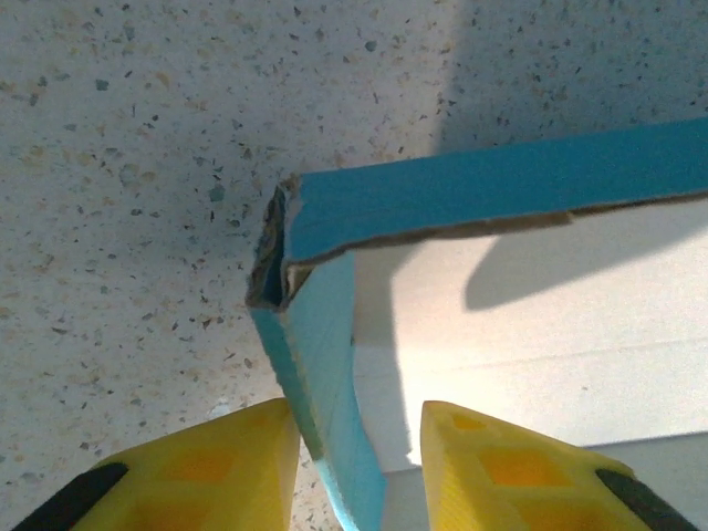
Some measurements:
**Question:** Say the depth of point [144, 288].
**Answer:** 12.5cm

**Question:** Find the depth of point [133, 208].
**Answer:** 11.9cm

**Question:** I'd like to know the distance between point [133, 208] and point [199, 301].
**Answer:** 3.2cm

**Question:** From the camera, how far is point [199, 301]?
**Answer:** 13.0cm

